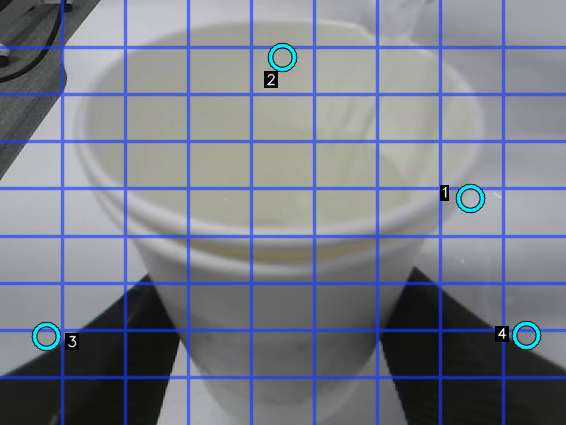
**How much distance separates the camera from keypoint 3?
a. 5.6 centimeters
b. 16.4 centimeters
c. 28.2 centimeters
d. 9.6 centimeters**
b

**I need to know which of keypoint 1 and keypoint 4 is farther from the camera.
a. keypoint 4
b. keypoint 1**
b

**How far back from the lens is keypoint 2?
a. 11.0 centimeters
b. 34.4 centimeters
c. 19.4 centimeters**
a

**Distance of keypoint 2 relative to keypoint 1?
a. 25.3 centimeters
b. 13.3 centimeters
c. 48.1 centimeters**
b

